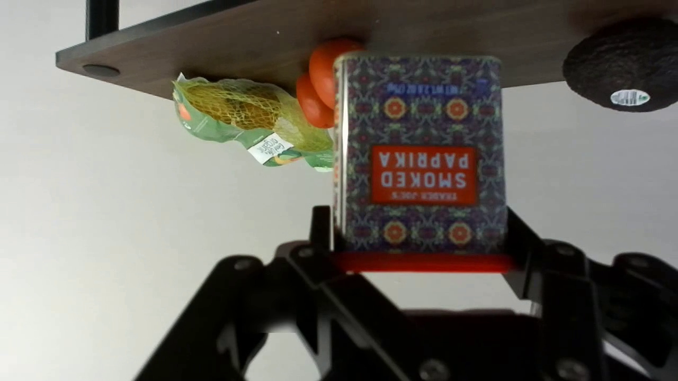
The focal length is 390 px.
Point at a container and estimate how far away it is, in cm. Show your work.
Position in the image: (421, 127)
Opposite edges: (419, 252), (422, 55)
Span in pixels = √((422 - 419)² + (252 - 55)²) = 197 px
Real span ≈ 7.1 cm
Depth = focal length · real span / span in pixels = 390 · 7.1 / 197 = 14.1 cm
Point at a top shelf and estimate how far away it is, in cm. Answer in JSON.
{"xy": [244, 42], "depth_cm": 33.6}
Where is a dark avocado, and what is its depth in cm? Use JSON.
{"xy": [624, 63], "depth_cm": 28.3}
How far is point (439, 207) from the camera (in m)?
0.14
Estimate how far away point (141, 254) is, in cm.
94.8
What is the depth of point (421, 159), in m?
0.14
